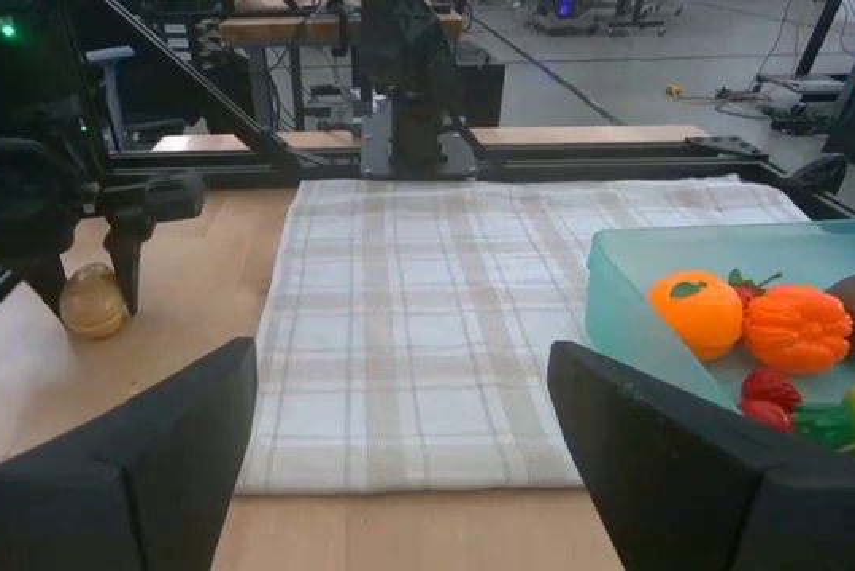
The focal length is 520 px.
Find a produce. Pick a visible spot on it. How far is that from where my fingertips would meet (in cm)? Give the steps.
Where the fingertips would meet: at (408, 370), depth ≈ 10.9 cm
Produce: at (796, 325), depth ≈ 29.3 cm
Forward = object depth - fingertip depth = 29.3 - 10.9 = 18.4 cm
Right of the fingertips ≈ 24.2 cm
Down from the fingertips ≈ 0.6 cm
Distance = √(forward² + right² + down²) = √(18.4² + 24.2² + 0.6²) = 30.4 cm
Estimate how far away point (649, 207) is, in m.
0.499
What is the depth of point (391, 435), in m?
0.285
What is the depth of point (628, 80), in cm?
376.7
